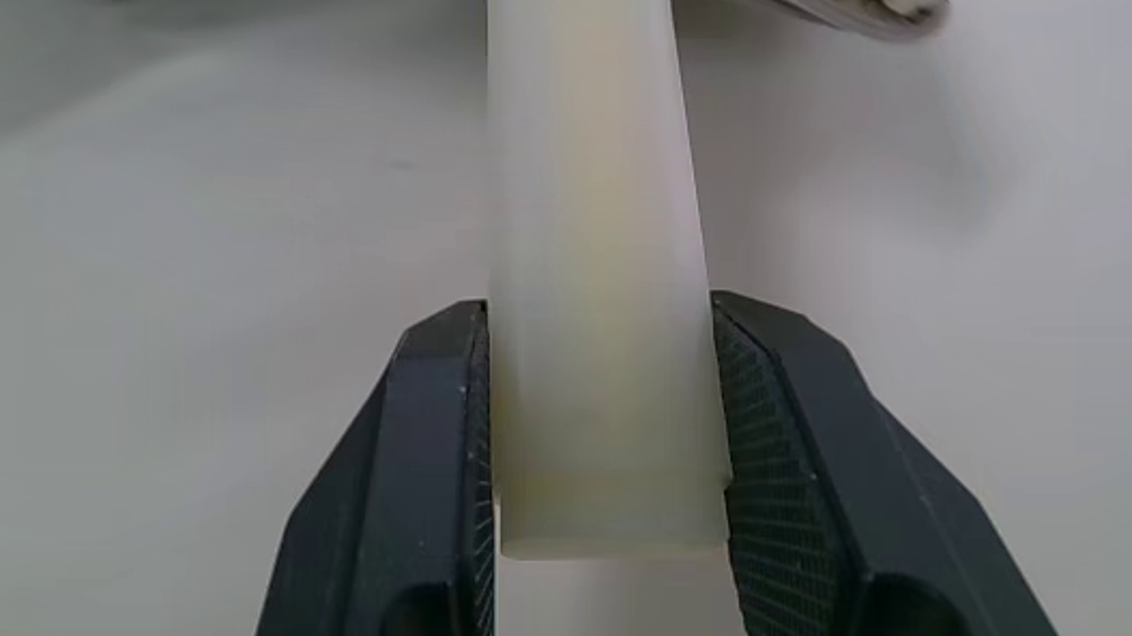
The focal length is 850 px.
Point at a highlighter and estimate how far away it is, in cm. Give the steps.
Location: (589, 194)
Opposite edges: (494, 186), (694, 180)
Size in the image = √((694 − 494)² + (186 − 180)²) = 200 px
Real size ≈ 2.3 cm
Distance = focal length × real size ÷ size in the image = 850 × 2.3 ÷ 200 = 9.8 cm
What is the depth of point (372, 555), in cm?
6.1
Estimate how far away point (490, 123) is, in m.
0.102
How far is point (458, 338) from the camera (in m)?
0.080
